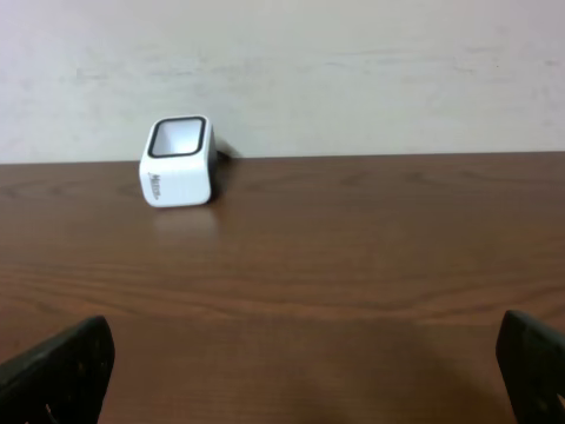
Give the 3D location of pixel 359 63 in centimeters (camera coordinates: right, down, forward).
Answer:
(10.9, -20.9, 53.0)

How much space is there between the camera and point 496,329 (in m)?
0.295

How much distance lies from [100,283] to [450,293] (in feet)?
1.099

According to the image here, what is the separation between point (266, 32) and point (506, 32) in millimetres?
320

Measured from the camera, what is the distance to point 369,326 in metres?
0.310

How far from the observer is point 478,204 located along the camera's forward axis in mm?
453

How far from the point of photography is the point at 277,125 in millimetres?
594

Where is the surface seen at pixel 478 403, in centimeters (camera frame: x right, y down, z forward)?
(13.0, 12.7, 24.6)

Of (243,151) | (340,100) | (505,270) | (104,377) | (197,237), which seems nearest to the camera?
(104,377)

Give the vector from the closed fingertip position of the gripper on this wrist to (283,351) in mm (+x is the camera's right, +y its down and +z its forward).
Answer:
(-3, 74, 202)

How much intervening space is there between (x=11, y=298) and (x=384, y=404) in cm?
35.8

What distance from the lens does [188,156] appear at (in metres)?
0.481

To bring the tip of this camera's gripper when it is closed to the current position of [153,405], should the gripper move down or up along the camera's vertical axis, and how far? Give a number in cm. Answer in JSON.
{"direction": "down", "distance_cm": 10.0}

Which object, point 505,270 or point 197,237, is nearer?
point 505,270

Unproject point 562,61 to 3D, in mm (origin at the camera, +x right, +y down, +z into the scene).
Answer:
(377, -202, 493)

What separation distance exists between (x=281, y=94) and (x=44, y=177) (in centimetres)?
41.2

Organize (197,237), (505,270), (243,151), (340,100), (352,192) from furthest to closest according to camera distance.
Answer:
(243,151), (340,100), (352,192), (197,237), (505,270)

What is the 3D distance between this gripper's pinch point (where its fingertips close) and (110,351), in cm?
4.7

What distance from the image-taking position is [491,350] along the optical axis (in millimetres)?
279

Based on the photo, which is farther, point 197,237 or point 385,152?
point 385,152

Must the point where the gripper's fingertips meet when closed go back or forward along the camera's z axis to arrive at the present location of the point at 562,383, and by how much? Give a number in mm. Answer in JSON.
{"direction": "back", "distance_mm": 23}

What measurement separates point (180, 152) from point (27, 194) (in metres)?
0.272

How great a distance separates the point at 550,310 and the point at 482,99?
0.337 meters

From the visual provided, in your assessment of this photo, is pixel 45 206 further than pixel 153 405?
Yes

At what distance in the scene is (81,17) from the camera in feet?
1.821

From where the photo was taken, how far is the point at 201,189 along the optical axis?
486 mm

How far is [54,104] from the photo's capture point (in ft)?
2.068
